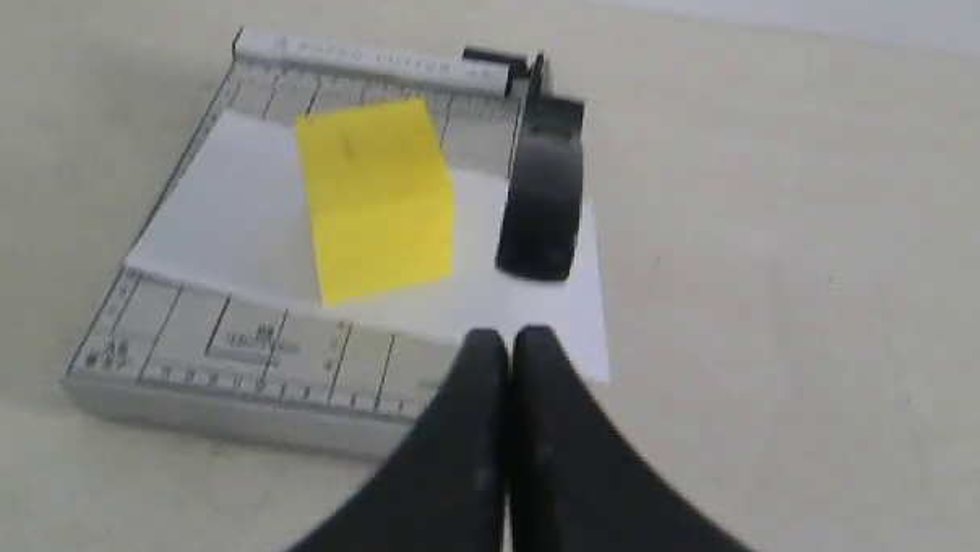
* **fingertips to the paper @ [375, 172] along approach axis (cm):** 22.9
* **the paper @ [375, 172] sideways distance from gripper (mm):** left by 58
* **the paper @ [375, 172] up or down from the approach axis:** down
